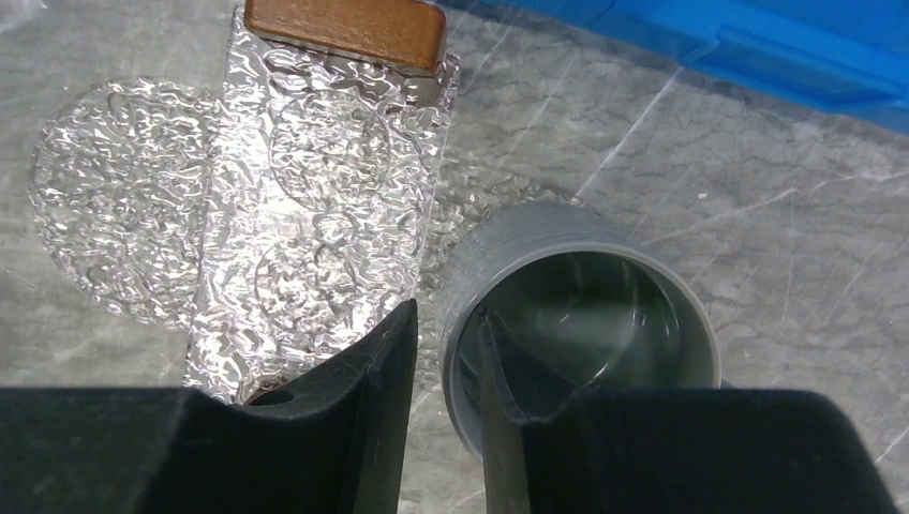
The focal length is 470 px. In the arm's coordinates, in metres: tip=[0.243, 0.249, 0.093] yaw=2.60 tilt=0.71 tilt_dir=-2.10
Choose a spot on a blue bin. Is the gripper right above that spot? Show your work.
Blue bin: pixel (813, 50)
Spot straight below the gripper: (453, 271)
Gap right in the image ≈ 0.130 m
Gap up in the image ≈ 0.088 m
Image right, in the arm's axes = (cos(yaw), sin(yaw)) = (cos(2.60), sin(2.60)) = (-0.857, 0.516)
Image up, in the arm's axes = (-sin(yaw), cos(yaw)) = (-0.516, -0.857)
Move = gap right * image right + gap up * image up = 0.130 * (-0.857, 0.516) + 0.088 * (-0.516, -0.857) = (-0.157, -0.008) m
Target = tip + move = (0.243, 0.249) + (-0.157, -0.008) = (0.086, 0.241) m
Length of the move = sqrt((-0.157)^2 + (-0.008)^2) = 0.157 m
Lined up (within 0.02 m)? 0.157 >= 0.02, so no
